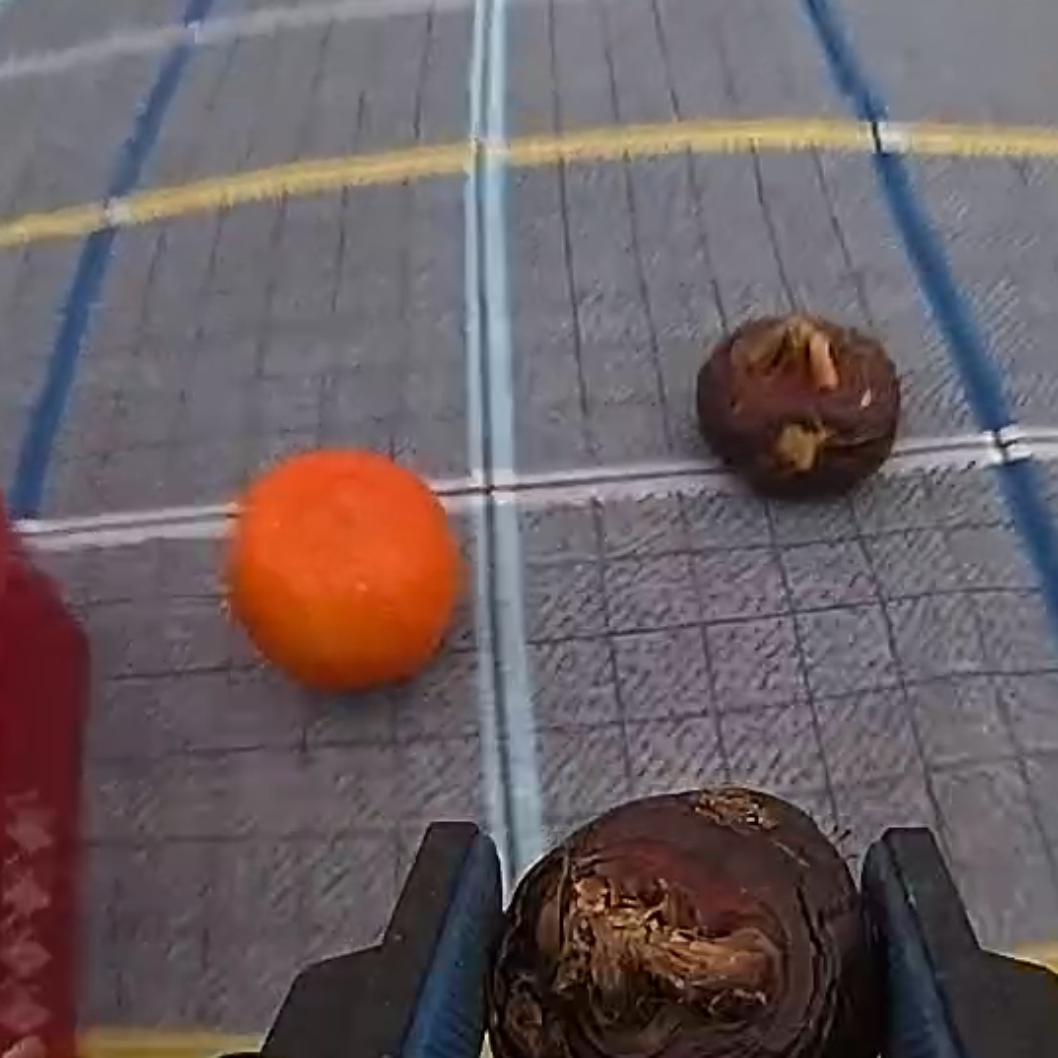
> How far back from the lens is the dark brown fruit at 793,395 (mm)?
224
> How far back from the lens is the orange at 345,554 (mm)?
191
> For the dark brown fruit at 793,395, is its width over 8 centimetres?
No
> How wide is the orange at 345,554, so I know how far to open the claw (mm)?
40
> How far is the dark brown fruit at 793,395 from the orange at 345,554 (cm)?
8.7
